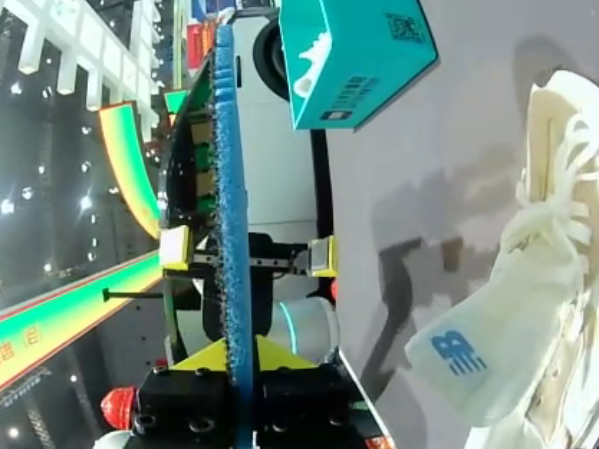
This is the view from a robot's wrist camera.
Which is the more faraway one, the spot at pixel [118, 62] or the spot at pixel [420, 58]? spot at pixel [118, 62]
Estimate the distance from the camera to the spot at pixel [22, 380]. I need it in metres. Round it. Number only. 3.1
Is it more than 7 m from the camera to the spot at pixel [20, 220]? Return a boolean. False
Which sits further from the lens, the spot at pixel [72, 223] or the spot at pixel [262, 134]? spot at pixel [72, 223]
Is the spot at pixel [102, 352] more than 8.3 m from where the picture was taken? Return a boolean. False
